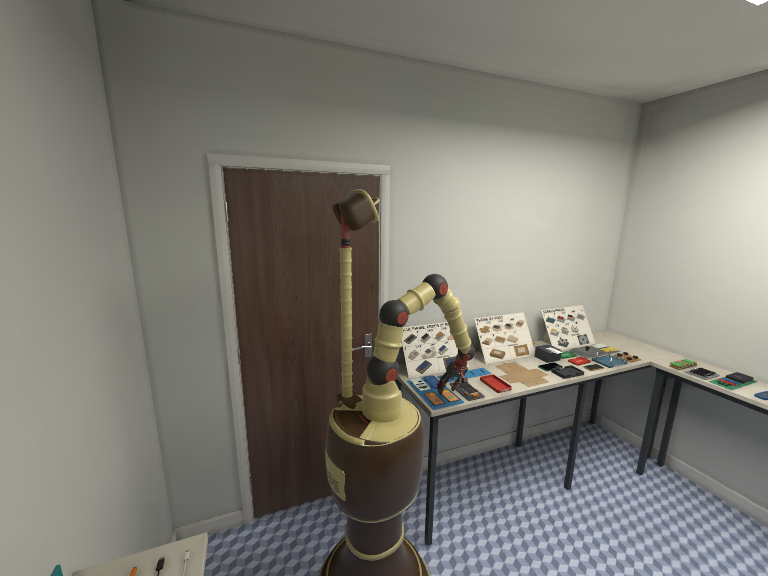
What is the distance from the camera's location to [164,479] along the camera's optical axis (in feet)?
5.735

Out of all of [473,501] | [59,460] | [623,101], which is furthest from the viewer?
[623,101]

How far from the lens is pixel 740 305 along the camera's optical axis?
2033 millimetres

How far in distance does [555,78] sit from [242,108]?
181.3cm

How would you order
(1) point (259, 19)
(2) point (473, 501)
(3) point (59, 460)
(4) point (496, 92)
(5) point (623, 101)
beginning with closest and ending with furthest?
(3) point (59, 460) < (1) point (259, 19) < (4) point (496, 92) < (2) point (473, 501) < (5) point (623, 101)

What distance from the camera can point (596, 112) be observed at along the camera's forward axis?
91.05 inches

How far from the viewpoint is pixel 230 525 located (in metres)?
1.931

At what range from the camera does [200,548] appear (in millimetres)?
956

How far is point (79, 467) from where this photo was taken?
96.7cm

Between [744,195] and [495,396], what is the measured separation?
75.76 inches

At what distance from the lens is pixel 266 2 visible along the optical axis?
4.335 feet

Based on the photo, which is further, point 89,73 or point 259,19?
point 259,19

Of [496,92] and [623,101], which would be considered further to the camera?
[623,101]

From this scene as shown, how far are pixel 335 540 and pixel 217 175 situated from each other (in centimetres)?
202.5

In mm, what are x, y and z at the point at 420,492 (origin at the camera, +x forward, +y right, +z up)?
(2201, 240, -1347)

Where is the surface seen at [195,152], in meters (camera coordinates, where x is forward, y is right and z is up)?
(1.509, -0.851, 0.612)

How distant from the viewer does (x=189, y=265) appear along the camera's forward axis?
5.226ft

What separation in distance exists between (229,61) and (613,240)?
2829mm

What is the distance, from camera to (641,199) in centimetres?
250.3

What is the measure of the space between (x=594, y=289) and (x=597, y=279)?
3.25 inches

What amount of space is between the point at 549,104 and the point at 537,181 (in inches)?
18.81

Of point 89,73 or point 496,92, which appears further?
point 496,92

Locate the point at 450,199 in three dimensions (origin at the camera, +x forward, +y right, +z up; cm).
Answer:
(203.5, 40.5, 53.9)
